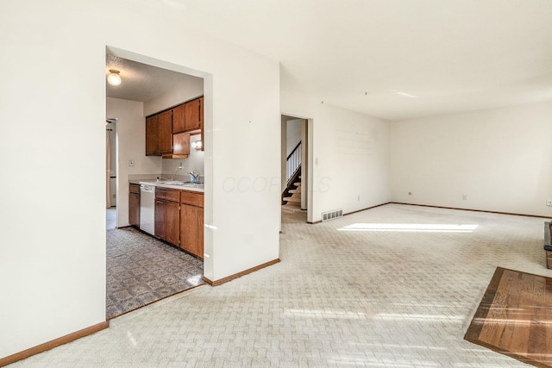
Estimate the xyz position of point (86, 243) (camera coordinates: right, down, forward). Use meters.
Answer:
(-1.27, 0.40, 1.84)

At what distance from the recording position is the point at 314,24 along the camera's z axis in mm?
2355

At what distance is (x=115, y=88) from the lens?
4164mm

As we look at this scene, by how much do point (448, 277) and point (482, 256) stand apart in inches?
40.2

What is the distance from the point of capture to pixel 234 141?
8.84 ft

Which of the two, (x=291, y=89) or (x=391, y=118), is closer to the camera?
(x=291, y=89)

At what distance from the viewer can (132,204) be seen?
4.84m

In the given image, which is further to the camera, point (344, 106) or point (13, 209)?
point (344, 106)

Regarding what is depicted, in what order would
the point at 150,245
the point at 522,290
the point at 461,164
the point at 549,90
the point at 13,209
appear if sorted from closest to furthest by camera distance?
the point at 13,209 < the point at 522,290 < the point at 150,245 < the point at 549,90 < the point at 461,164

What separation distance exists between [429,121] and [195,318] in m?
7.16

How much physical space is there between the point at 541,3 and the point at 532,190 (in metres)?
5.10

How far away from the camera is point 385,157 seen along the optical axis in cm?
753

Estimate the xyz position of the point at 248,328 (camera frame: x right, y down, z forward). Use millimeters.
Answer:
(-188, 1005, 1901)

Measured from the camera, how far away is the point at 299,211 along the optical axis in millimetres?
6578

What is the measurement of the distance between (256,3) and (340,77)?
211cm

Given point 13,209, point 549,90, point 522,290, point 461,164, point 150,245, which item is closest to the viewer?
point 13,209

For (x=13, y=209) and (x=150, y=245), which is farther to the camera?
(x=150, y=245)

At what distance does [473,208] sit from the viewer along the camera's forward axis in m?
6.44

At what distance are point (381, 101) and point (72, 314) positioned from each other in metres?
5.39

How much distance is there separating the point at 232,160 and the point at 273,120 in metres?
0.74

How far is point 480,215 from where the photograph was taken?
591cm

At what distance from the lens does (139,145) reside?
509cm

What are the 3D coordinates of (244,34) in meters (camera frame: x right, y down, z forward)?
(-0.28, -1.36, 2.48)
